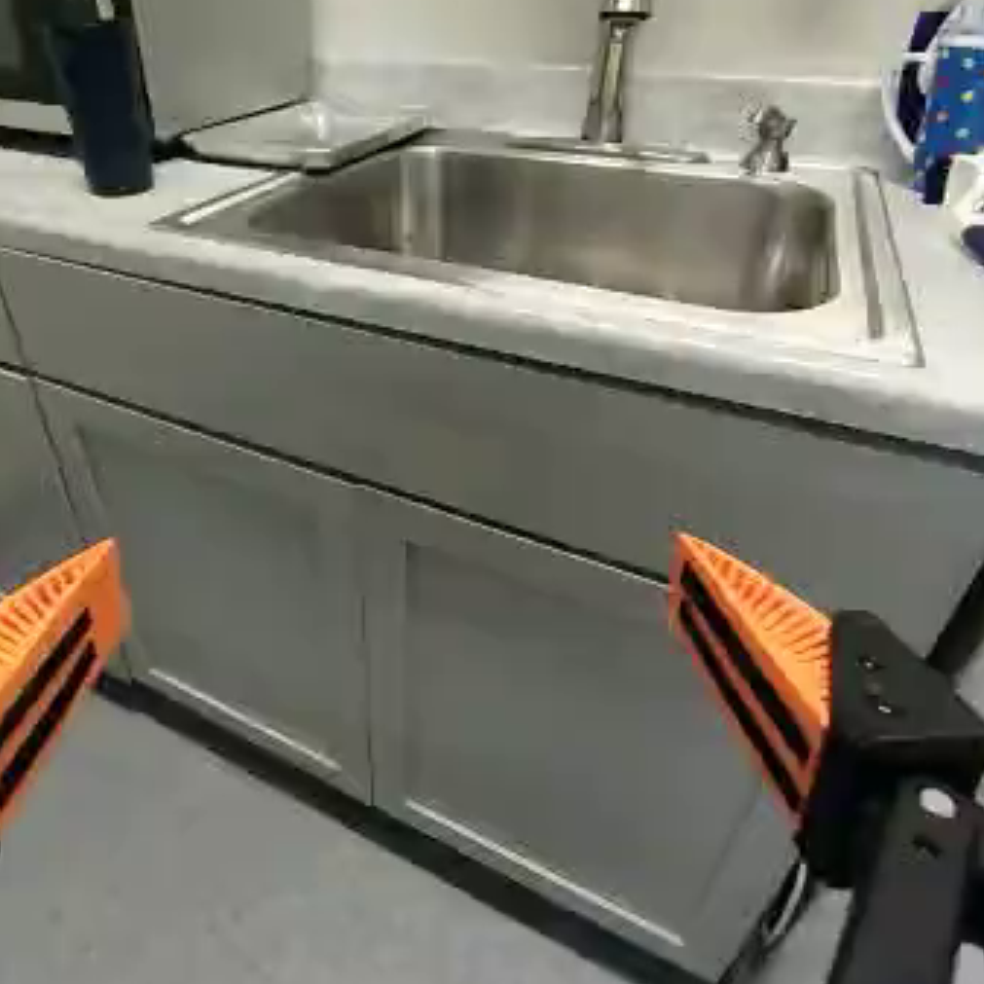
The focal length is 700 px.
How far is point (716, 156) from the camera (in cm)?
88.0
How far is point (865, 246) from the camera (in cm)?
59.4
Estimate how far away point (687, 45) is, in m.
0.90
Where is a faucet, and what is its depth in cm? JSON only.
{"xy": [611, 36], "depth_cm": 82.8}
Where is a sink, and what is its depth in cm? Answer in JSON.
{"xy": [600, 229], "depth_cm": 89.2}
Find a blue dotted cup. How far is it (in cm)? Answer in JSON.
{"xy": [970, 109], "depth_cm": 66.2}
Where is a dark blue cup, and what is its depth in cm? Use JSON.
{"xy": [100, 109], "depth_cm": 71.8}
